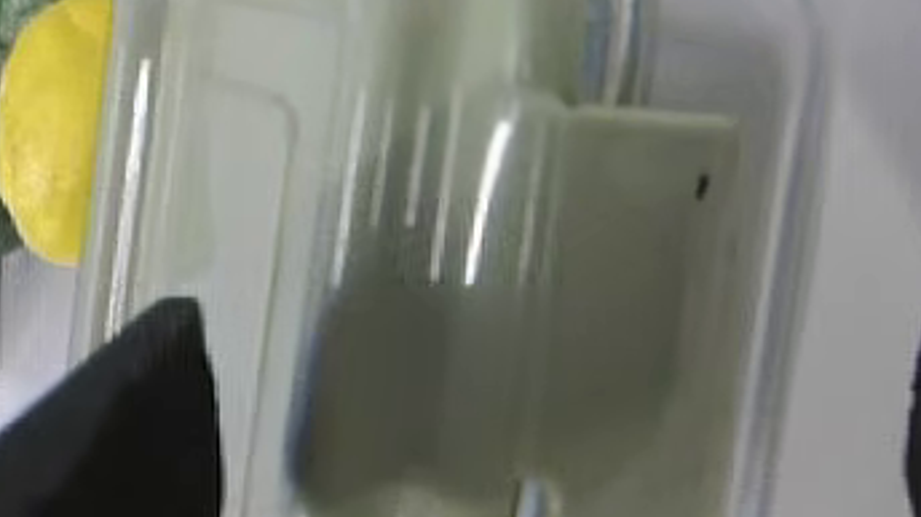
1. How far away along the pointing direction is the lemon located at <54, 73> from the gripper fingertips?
Roughly 0.148 metres.
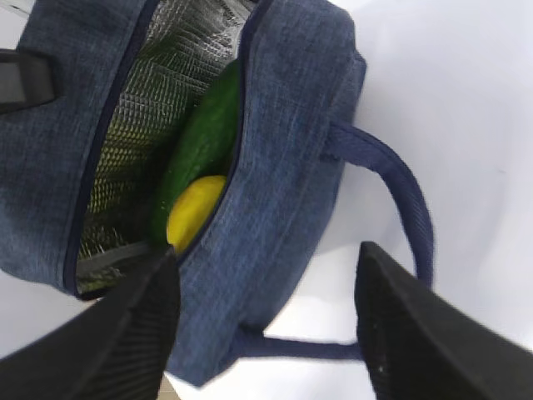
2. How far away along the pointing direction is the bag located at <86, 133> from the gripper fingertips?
Roughly 0.119 metres.
